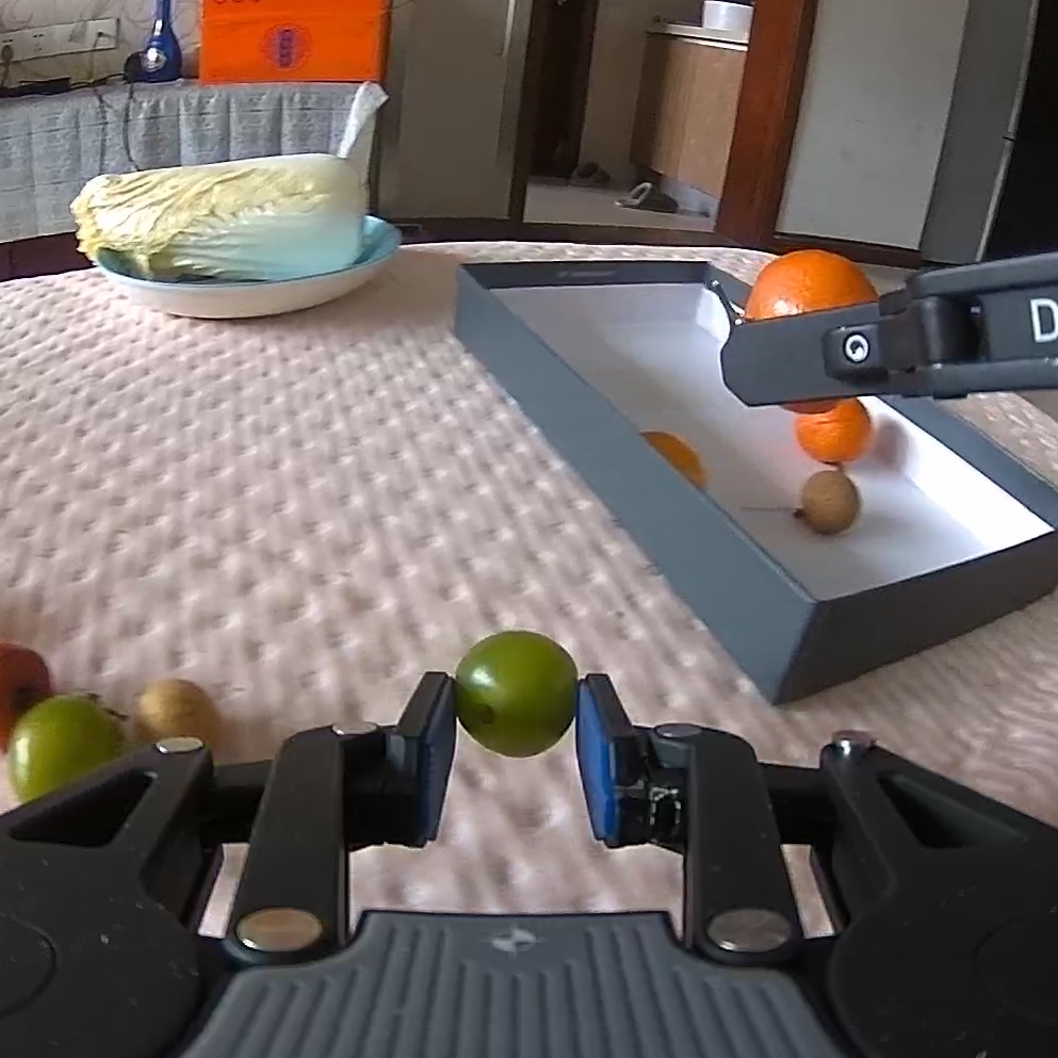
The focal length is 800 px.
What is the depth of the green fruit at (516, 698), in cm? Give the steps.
Physical size: about 2.4 cm
Edges: (516, 630), (516, 758)
Size in pixels = 758 - 630 = 128 px
Depth = focal length * physical size / size in pixels = 800 * 2.4 / 128 = 15.0 cm
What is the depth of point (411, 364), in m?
0.409
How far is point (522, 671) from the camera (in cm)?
14.5
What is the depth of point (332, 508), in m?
0.294
